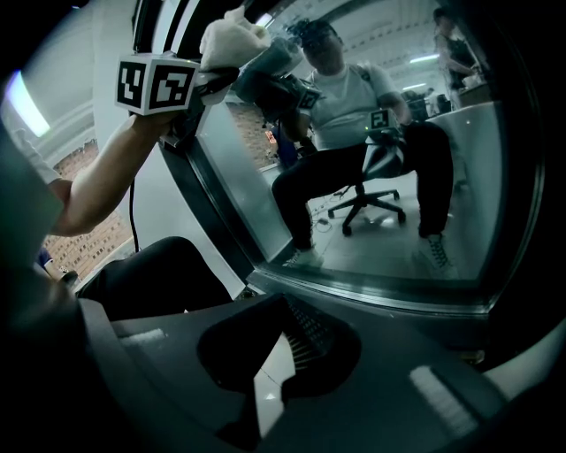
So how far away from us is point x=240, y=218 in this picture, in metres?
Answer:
~0.676 metres
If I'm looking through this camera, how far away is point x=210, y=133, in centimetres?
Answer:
~55.6 centimetres
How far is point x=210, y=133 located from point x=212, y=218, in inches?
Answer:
~17.7 inches
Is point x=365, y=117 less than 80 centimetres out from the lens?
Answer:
Yep
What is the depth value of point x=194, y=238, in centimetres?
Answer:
~54.3 centimetres
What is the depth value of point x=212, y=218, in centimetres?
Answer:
~59.3 centimetres
